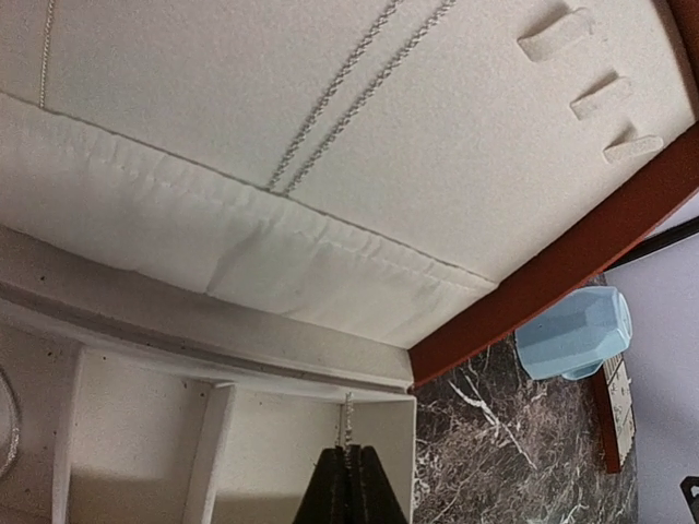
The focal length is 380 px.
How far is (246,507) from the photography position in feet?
0.495

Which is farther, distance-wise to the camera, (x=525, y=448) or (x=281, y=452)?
(x=525, y=448)

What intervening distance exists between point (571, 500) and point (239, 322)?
1.537ft

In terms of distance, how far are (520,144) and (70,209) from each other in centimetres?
12.5

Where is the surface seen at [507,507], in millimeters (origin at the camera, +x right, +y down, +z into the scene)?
(150, 219, 264)

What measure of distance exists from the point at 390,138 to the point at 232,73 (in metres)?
0.039

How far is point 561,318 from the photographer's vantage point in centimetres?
31.4

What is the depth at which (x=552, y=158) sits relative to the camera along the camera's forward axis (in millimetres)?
92

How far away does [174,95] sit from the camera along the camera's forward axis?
7.0cm

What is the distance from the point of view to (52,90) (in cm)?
6.1

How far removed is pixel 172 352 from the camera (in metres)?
0.111

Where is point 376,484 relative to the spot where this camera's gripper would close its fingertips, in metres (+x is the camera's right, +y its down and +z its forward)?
(0.005, -0.006, -0.021)

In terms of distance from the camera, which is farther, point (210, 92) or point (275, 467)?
point (275, 467)

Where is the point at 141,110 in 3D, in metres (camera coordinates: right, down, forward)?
(-0.044, -0.034, 0.071)

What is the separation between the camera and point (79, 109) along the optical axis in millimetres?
67

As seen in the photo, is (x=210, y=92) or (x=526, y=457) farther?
(x=526, y=457)

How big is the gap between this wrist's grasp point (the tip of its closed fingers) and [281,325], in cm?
5.9

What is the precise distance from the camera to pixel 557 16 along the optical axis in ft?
0.195

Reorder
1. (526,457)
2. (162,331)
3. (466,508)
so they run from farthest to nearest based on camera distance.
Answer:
(526,457), (466,508), (162,331)

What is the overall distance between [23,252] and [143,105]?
68 millimetres

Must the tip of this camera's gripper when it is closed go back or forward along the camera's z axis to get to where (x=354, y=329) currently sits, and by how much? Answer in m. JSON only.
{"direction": "forward", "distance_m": 0.059}

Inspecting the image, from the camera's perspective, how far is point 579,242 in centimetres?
11.7

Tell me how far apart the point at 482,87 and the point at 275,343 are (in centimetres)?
10.6

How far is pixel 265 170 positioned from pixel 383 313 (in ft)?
0.255

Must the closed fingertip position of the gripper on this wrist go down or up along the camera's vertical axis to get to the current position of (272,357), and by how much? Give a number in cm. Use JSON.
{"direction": "up", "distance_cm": 2.0}

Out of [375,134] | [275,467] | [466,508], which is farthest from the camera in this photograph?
[466,508]

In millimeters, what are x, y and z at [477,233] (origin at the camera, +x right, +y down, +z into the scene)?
(44, -10, 115)
